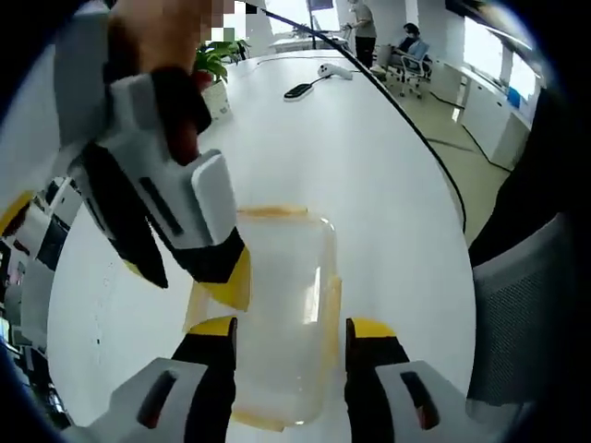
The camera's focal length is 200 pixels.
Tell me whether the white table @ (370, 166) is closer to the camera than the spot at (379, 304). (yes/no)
No.
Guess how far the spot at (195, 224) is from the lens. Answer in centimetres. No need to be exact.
The spot at (195, 224) sits about 6 centimetres away.
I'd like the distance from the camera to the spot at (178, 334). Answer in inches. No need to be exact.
The camera is 8 inches from the spot at (178, 334).
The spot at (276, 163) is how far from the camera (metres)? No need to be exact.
The camera is 0.32 metres from the spot at (276, 163).
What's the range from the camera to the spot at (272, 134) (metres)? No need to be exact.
Around 0.37 metres.
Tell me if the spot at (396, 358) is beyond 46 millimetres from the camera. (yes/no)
Yes.
